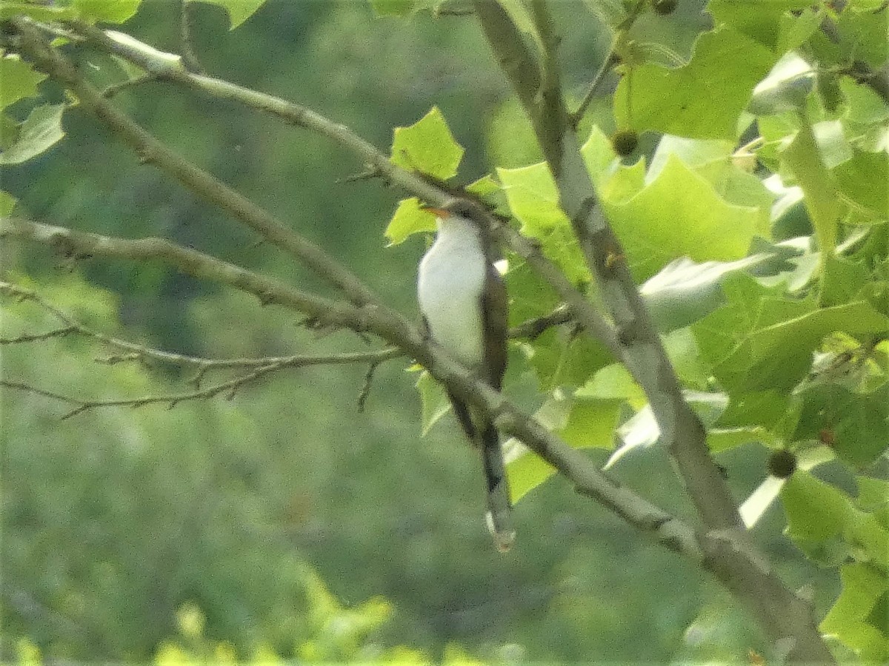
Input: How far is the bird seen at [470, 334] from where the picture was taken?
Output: About 1.413 meters.
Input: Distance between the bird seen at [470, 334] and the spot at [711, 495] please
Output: About 0.547 meters.
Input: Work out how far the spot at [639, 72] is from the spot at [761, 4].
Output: About 0.068 meters.
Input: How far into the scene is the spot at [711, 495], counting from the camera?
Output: About 0.881 meters.
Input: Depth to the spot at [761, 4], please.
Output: About 0.884 meters.
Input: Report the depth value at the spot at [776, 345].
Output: About 0.877 meters.
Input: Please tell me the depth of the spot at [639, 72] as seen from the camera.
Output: About 0.917 meters.
